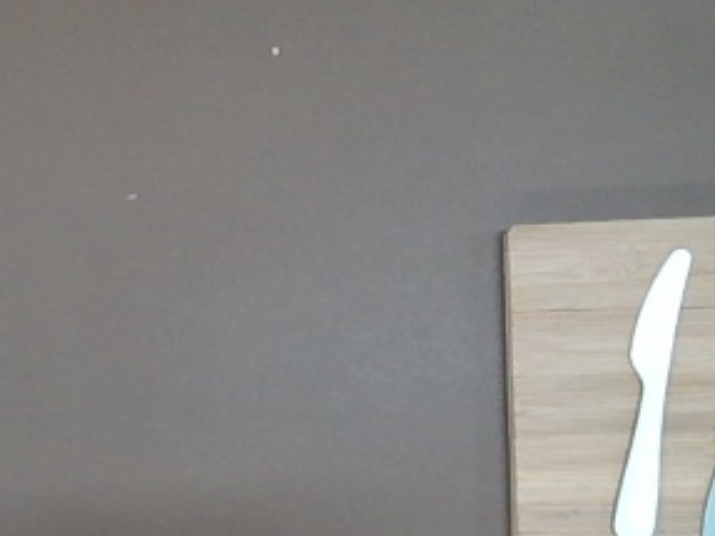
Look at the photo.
For this image, determine the depth of pixel x=464, y=238. Reply in plain English. Answer: Pixel x=464, y=238 is at a depth of 0.613 m.
How far away from the viewer does pixel x=711, y=258 sit? Reply in plain English. Answer: From where the picture was taken, pixel x=711, y=258 is about 0.602 m away.
Let me know the depth of pixel x=432, y=130. Reply in plain English. Answer: The distance from the camera to pixel x=432, y=130 is 0.622 m.
0.3 m: is pixel x=28, y=56 farther than that from the camera? Answer: yep
Pixel x=432, y=130 and pixel x=584, y=203: distance? Reply in plain English. Answer: distance from pixel x=432, y=130 to pixel x=584, y=203 is roughly 0.101 m
